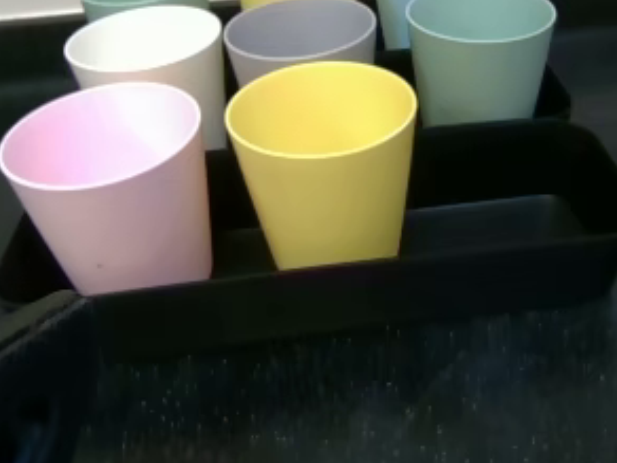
From the image, the width of the yellow cup seen at 320,121 is estimated at 6 centimetres.
The image puts the yellow cup seen at 320,121 at a depth of 30 centimetres.
Looking at the pink cup seen at 102,153 and the grey cup seen at 301,30, the one further back is the grey cup.
From the lens, the tray seen at 520,199 is about 35 centimetres away.
